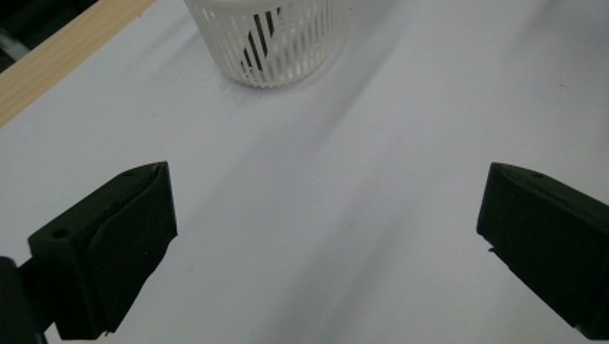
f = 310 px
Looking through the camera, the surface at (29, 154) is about 25.9 centimeters away.
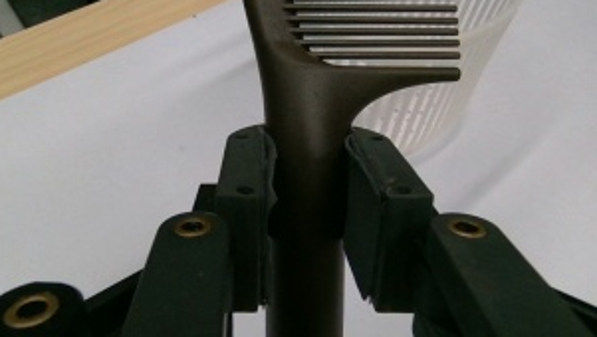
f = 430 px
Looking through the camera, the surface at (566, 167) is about 27.0 centimeters away.
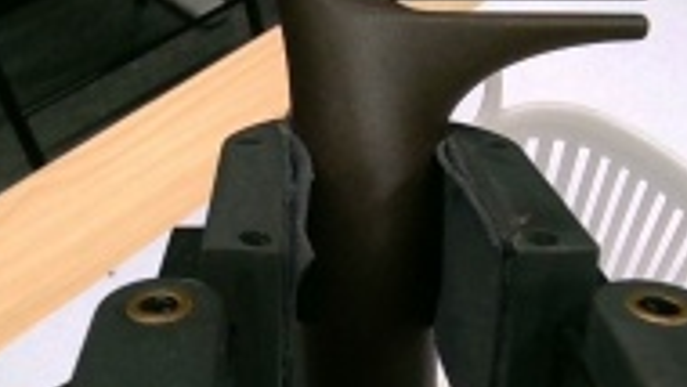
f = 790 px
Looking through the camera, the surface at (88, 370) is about 6.4 centimeters away.
